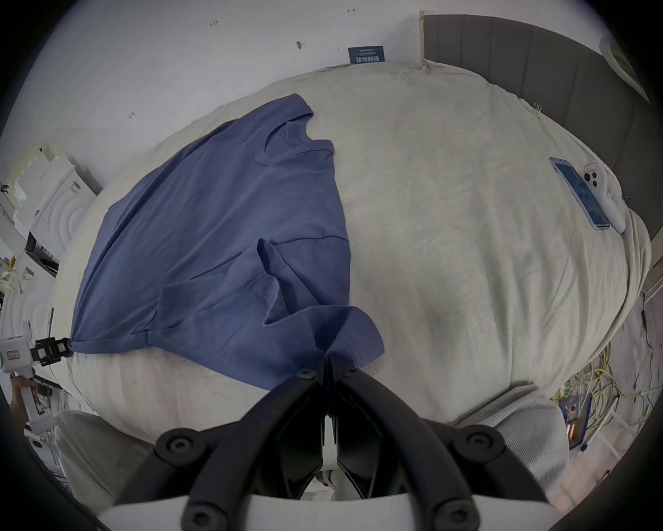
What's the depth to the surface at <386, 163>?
approximately 22.6 centimeters
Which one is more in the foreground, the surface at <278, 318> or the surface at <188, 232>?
the surface at <278, 318>
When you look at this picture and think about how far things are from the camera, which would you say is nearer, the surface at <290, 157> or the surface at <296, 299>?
the surface at <296, 299>
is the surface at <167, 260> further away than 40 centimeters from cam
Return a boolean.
false
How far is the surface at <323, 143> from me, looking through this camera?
approximately 26.2 centimeters
